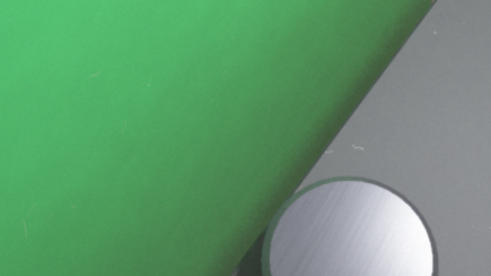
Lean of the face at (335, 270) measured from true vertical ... 90 degrees
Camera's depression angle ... 66 degrees
